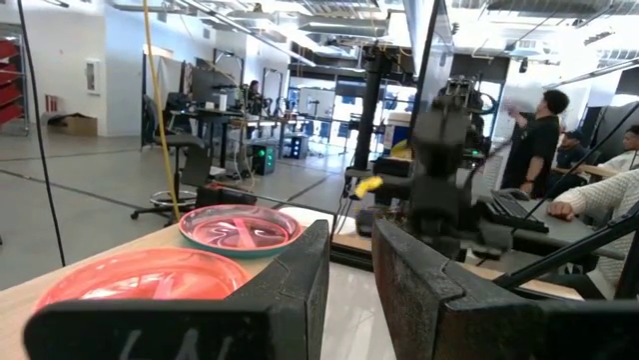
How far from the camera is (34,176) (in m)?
3.418

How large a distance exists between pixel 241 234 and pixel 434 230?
0.245m

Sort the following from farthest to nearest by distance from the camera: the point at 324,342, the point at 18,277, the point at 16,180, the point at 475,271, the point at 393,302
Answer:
the point at 16,180
the point at 18,277
the point at 475,271
the point at 324,342
the point at 393,302

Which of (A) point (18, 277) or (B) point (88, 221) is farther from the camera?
(B) point (88, 221)

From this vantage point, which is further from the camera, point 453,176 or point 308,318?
point 453,176

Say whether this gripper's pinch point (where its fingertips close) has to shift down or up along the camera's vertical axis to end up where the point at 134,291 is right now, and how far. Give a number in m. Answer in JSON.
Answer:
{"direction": "down", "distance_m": 0.079}

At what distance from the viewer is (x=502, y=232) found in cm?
38.2

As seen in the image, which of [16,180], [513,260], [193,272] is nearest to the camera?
[193,272]

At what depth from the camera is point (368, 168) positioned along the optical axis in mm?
1125

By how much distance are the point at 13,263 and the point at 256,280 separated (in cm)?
262.4

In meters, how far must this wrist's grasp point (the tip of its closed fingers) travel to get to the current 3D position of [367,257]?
0.650

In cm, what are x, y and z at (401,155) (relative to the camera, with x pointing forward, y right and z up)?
(112.1, 27.6, 9.5)

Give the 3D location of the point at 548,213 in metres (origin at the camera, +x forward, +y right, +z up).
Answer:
(1.133, 0.802, -0.108)

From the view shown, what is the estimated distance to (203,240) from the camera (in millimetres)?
379

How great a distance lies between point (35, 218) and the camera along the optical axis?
251.8 cm

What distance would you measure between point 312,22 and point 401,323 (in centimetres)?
535.7

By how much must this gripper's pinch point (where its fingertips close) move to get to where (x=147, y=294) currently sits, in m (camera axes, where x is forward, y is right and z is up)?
(0.178, -0.167, -0.081)

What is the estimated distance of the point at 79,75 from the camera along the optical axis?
207.42 inches

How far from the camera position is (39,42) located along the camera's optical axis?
5.223m

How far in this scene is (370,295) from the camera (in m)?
0.602

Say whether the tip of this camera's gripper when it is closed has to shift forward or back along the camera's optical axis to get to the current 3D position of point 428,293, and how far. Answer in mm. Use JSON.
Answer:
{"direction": "back", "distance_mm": 48}

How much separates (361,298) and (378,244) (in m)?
0.535

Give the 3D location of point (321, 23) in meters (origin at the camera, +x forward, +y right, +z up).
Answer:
(4.817, -0.003, 2.383)

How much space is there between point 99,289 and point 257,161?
438.3 centimetres

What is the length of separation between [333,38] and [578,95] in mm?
3558

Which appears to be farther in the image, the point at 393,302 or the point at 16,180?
the point at 16,180

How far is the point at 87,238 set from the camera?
2302 mm
